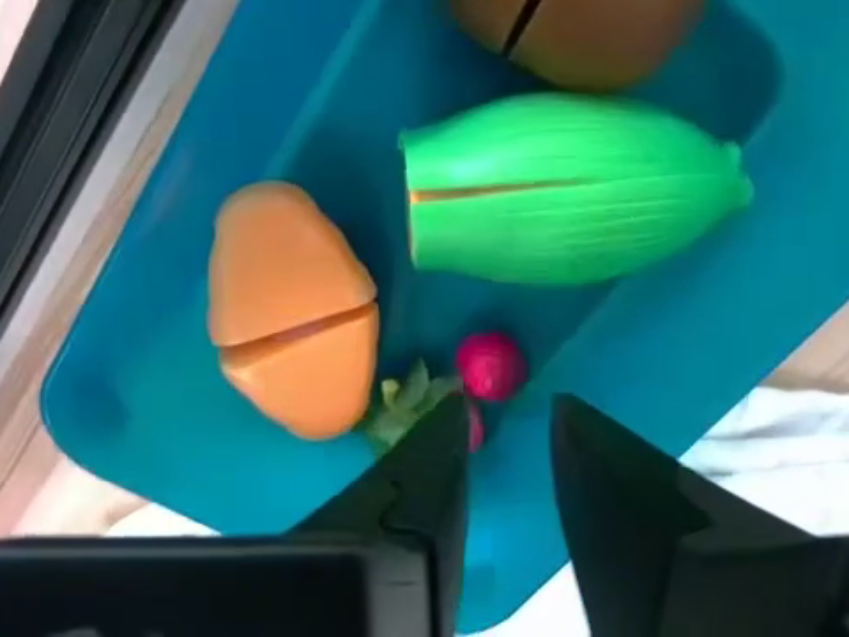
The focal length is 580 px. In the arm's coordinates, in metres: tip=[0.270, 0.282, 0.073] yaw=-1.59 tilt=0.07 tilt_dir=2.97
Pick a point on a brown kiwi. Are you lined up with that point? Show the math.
Brown kiwi: pixel (570, 36)
Going straight down, the gripper lands at: (501, 278)
Error right in the picture ≈ 0.011 m
Error up in the picture ≈ 0.069 m
Picture right, in the arm's axes = (cos(yaw), sin(yaw)) = (cos(-1.59), sin(-1.59)) = (-0.019, -1.000)
Picture up, in the arm's axes = (-sin(yaw), cos(yaw)) = (1.000, -0.019)
Move = error right * picture right + error up * picture up = 0.011 * (-0.019, -1.000) + 0.069 * (1.000, -0.019) = (0.069, -0.012) m
Target = tip + move = (0.270, 0.282) + (0.069, -0.012) = (0.339, 0.270) m
Length of the move = sqrt(0.069^2 + (-0.012)^2) = 0.070 m
Lined up (within 0.02 m)? 0.070 >= 0.02, so no
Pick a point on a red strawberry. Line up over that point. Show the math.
Red strawberry: pixel (490, 361)
Going straight down, the gripper lands at: (501, 278)
Error right in the picture ≈ -0.004 m
Error up in the picture ≈ -0.023 m
Picture right, in the arm's axes = (cos(yaw), sin(yaw)) = (cos(-1.59), sin(-1.59)) = (-0.019, -1.000)
Picture up, in the arm's axes = (-sin(yaw), cos(yaw)) = (1.000, -0.019)
Move = error right * picture right + error up * picture up = -0.004 * (-0.019, -1.000) + (-0.023) * (1.000, -0.019) = (-0.023, 0.004) m
Target = tip + move = (0.270, 0.282) + (-0.023, 0.004) = (0.247, 0.286) m
Length of the move = sqrt((-0.023)^2 + 0.004^2) = 0.023 m
Lined up before moving (within 0.02 m)? 0.023 >= 0.02, so no
